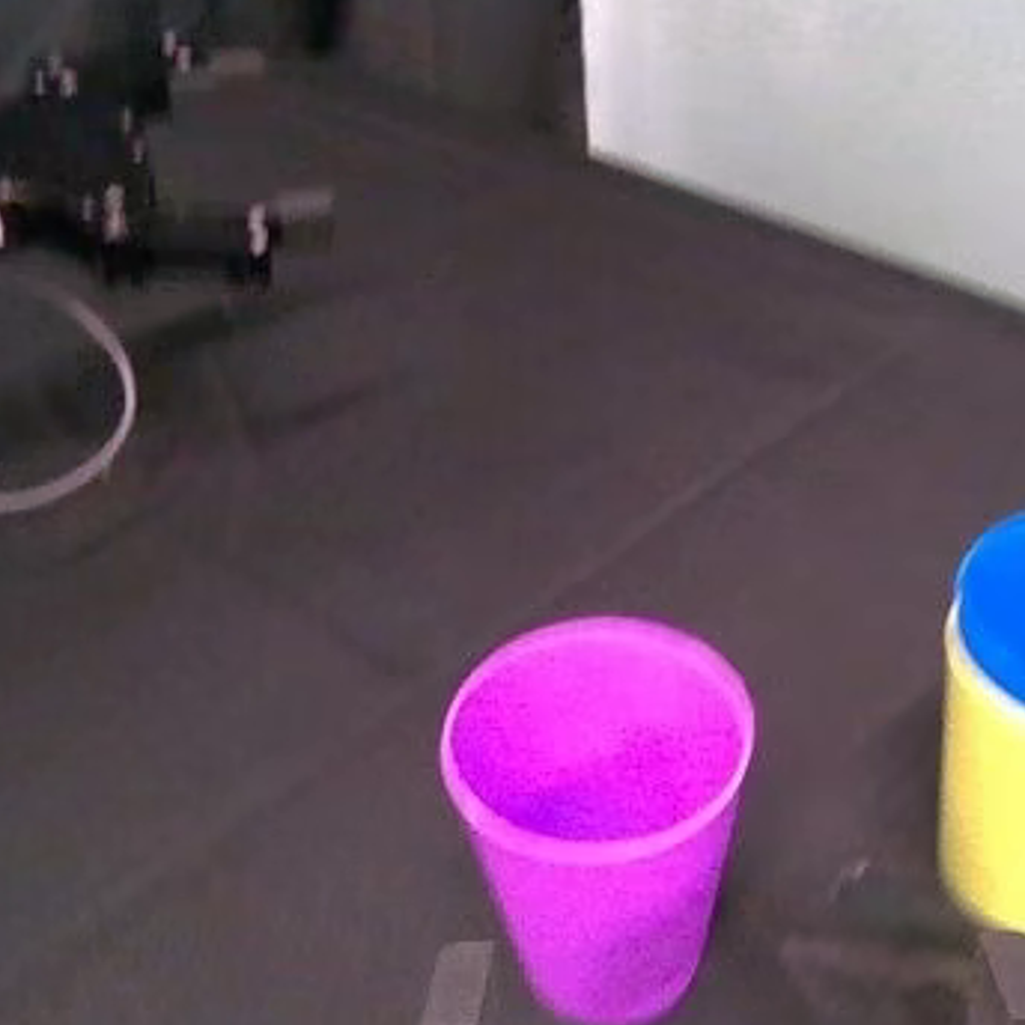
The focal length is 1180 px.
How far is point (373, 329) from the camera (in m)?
0.54
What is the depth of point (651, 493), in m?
0.44
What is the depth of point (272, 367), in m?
0.51
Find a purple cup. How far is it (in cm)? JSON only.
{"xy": [600, 814], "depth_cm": 29.6}
